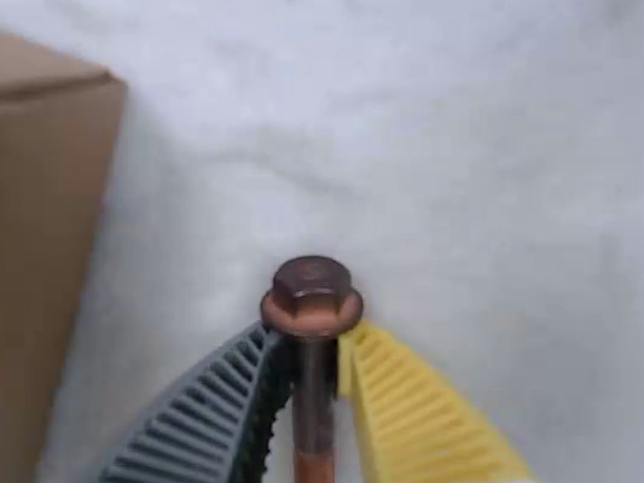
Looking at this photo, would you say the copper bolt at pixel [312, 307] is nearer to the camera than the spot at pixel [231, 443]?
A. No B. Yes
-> A. No
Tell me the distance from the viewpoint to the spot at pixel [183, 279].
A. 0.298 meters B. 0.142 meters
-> B. 0.142 meters
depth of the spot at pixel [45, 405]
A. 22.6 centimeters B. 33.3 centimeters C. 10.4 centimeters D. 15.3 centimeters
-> D. 15.3 centimeters
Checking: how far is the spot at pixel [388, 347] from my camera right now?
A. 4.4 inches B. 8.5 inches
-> A. 4.4 inches
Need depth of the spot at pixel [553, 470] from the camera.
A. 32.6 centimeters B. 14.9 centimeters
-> B. 14.9 centimeters
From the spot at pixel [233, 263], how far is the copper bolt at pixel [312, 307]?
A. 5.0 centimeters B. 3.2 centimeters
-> B. 3.2 centimeters
